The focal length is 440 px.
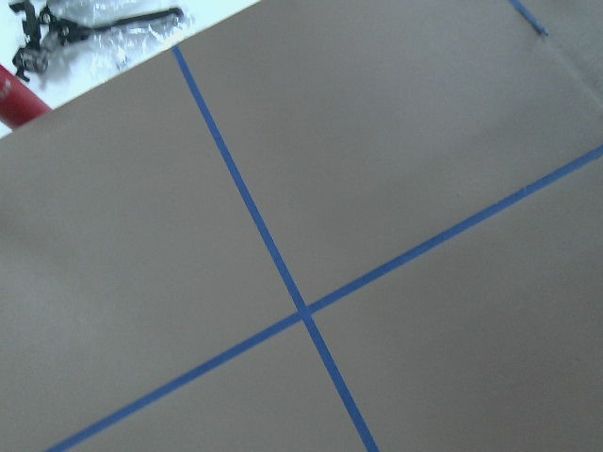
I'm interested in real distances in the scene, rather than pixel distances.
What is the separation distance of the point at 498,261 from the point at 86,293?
1.485ft

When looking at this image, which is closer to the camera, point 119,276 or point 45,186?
point 119,276

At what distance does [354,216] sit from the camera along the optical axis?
0.48 meters

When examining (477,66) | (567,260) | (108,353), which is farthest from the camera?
(477,66)

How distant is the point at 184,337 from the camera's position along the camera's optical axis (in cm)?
46.9

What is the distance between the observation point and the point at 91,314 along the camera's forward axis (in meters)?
0.49

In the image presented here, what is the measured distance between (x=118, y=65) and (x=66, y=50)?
0.10 metres

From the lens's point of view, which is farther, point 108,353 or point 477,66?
point 477,66

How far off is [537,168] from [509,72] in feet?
0.41

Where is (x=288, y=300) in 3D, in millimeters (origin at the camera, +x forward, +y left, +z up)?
(466, 14, -77)

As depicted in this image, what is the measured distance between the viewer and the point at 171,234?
508 millimetres

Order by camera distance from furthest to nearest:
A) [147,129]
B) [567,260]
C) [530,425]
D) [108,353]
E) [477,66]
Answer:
[147,129], [477,66], [108,353], [567,260], [530,425]

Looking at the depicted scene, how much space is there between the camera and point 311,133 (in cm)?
52.4

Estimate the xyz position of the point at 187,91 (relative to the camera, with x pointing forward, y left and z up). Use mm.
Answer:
(566, 147, 177)

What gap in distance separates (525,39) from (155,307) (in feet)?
1.75

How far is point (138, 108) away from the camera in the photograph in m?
0.57

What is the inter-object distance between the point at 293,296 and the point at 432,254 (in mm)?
153

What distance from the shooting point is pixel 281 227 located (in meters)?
0.49

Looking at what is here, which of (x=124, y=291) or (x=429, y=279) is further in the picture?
(x=124, y=291)

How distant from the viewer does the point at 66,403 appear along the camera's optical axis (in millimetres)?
464

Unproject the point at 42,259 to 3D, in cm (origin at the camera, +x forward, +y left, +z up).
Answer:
(52.2, 30.9, -3.7)

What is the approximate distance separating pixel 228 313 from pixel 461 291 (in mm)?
243

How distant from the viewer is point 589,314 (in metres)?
0.42
